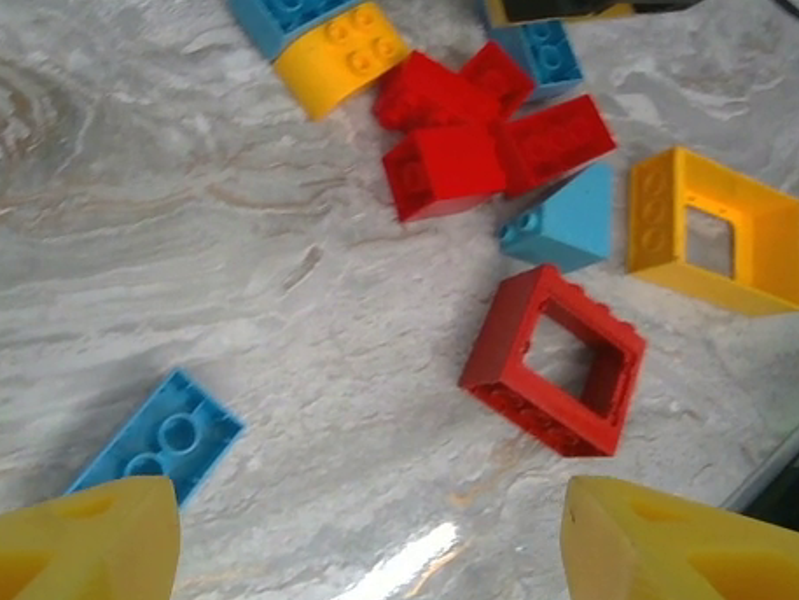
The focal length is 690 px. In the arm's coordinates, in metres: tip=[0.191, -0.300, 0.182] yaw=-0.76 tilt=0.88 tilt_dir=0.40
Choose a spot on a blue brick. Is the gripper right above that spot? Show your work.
Blue brick: pixel (182, 431)
Where the gripper would land: (159, 503)
Offset right in the picture: about 0.002 m
Offset up in the picture: about 0.023 m
Picture right, in the arm's axes = (cos(yaw), sin(yaw)) = (cos(-0.76), sin(-0.76)) = (0.725, -0.689)
Picture up, in the arm's axes = (-sin(yaw), cos(yaw)) = (0.689, 0.725)
Move = offset right * picture right + offset up * picture up = 0.002 * (0.725, -0.689) + 0.023 * (0.689, 0.725) = (0.017, 0.015) m
Target = tip + move = (0.191, -0.300) + (0.017, 0.015) = (0.208, -0.285) m
Length of the move = sqrt(0.017^2 + 0.015^2) = 0.023 m
Lined up (within 0.02 m)? 0.023 >= 0.02, so no
